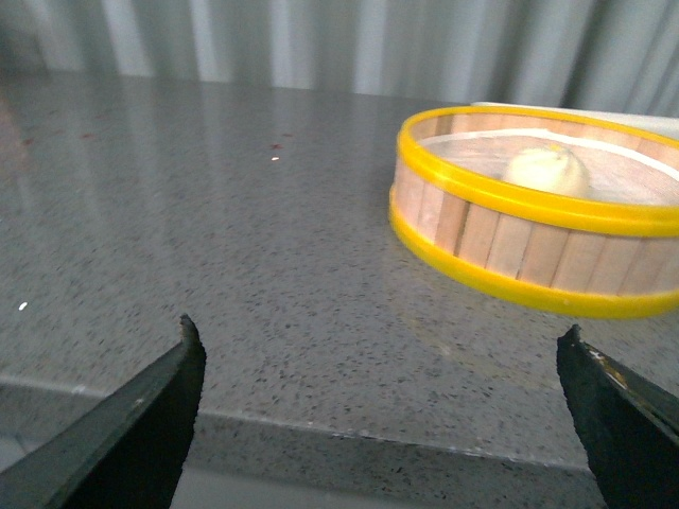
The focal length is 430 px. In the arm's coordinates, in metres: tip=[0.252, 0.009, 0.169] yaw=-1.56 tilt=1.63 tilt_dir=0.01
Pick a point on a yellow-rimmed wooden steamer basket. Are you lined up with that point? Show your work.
Yellow-rimmed wooden steamer basket: pixel (541, 249)
Where the gripper would land if lowered vertically: below the image
Error right in the image ≈ 0.100 m
Error up in the image ≈ 0.120 m
Image right, in the arm's axes = (cos(yaw), sin(yaw)) = (cos(-1.56), sin(-1.56)) = (0.011, -1.000)
Image up, in the arm's axes = (-sin(yaw), cos(yaw)) = (1.000, 0.011)
Move = error right * image right + error up * image up = 0.100 * (0.011, -1.000) + 0.120 * (1.000, 0.011) = (0.121, -0.099) m
Goal = tip + move = (0.252, 0.009) + (0.121, -0.099) = (0.373, -0.090) m
Length of the move = sqrt(0.121^2 + (-0.099)^2) = 0.156 m
Lined up (within 0.02 m)? 0.156 >= 0.02, so no
